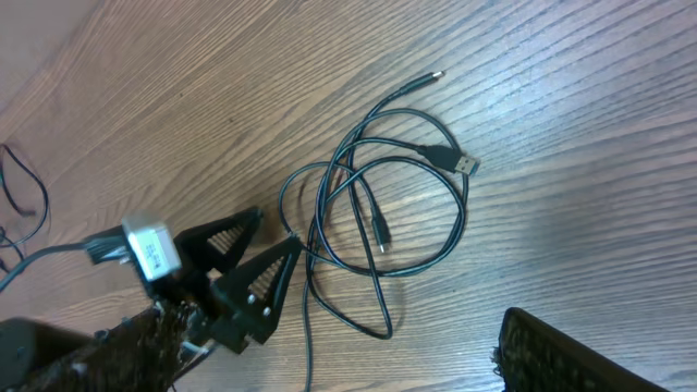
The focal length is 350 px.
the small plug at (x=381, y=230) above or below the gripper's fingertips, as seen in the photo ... above
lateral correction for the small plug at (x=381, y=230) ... right
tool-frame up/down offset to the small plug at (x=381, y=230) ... down by 9 cm
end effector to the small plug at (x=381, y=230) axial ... 20 cm
